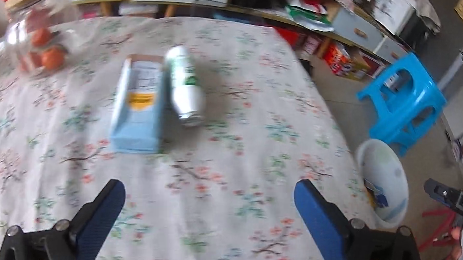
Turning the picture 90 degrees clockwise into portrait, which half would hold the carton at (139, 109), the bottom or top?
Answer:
top
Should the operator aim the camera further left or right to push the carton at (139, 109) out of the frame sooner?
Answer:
right
